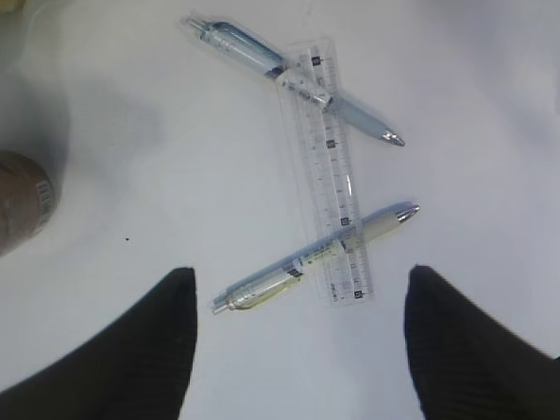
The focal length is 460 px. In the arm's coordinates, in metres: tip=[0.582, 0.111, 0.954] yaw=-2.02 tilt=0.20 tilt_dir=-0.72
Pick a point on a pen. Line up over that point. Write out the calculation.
Pen: at (220, 34)
Going straight down, the gripper lands at: (283, 179)
Offset right in the image: about -0.037 m
Offset up in the image: about 0.086 m
Image right, in the arm's axes = (cos(yaw), sin(yaw)) = (cos(-2.02), sin(-2.02)) = (-0.434, -0.901)
Image up, in the arm's axes = (-sin(yaw), cos(yaw)) = (0.901, -0.434)
Move = offset right * image right + offset up * image up = -0.037 * (-0.434, -0.901) + 0.086 * (0.901, -0.434) = (0.094, -0.004) m
Target = tip + move = (0.582, 0.111) + (0.094, -0.004) = (0.676, 0.107) m
Length of the move = sqrt(0.094^2 + (-0.004)^2) = 0.094 m
Lined up already (within 0.02 m)? 0.094 >= 0.02, so no
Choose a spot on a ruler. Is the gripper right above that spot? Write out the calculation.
Ruler: at (344, 280)
Going straight down, the gripper lands at: (283, 179)
Offset right in the image: about 0.041 m
Offset up in the image: about -0.067 m
Image right, in the arm's axes = (cos(yaw), sin(yaw)) = (cos(-2.02), sin(-2.02)) = (-0.434, -0.901)
Image up, in the arm's axes = (-sin(yaw), cos(yaw)) = (0.901, -0.434)
Move = offset right * image right + offset up * image up = 0.041 * (-0.434, -0.901) + (-0.067) * (0.901, -0.434) = (-0.078, -0.008) m
Target = tip + move = (0.582, 0.111) + (-0.078, -0.008) = (0.504, 0.103) m
Length of the move = sqrt((-0.078)^2 + (-0.008)^2) = 0.078 m
Lined up (within 0.02 m)? 0.078 >= 0.02, so no
